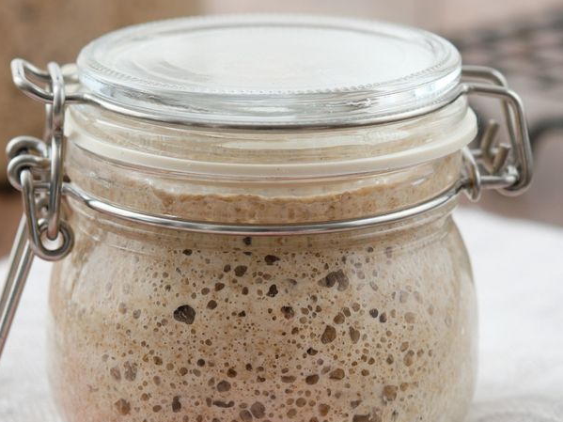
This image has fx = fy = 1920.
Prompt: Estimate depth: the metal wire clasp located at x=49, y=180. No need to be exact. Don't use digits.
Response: eighteen inches

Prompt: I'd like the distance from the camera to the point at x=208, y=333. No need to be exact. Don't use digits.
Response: eighteen inches

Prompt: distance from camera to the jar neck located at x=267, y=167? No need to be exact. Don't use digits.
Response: seventeen inches

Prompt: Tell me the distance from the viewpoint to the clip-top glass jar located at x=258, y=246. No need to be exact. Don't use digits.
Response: eighteen inches

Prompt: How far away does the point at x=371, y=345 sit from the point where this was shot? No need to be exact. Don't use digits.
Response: eighteen inches

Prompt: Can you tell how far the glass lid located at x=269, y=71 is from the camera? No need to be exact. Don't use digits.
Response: eighteen inches

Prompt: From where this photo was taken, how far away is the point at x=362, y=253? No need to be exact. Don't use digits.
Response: eighteen inches

